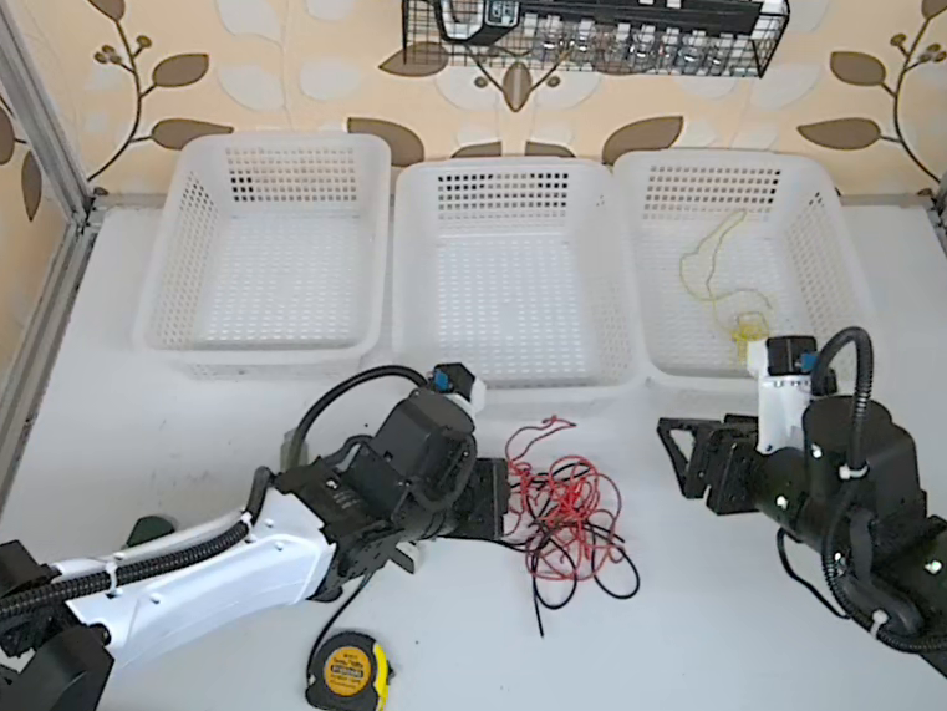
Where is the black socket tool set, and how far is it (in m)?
(635, 9), 0.837 m
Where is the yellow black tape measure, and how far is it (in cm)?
(350, 675), 81.6 cm
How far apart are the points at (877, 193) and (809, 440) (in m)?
0.752
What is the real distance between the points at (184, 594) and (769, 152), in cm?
93.8
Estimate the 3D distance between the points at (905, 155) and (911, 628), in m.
0.809
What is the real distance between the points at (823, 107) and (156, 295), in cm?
82.3
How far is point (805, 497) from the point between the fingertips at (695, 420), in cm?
17.6
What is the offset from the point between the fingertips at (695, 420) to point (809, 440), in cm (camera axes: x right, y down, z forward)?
2.4, -1.4, -20.1
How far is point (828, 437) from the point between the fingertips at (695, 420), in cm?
20.6
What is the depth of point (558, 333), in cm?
109.0
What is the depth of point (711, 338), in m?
1.076
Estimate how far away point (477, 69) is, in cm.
110.8
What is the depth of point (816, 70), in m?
1.100
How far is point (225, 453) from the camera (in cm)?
99.0
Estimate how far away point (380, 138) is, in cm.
115.6
